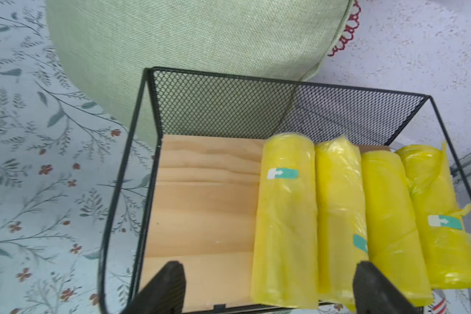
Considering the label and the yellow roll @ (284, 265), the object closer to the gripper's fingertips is the yellow roll.
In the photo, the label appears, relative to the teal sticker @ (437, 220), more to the left.
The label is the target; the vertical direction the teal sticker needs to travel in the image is up.
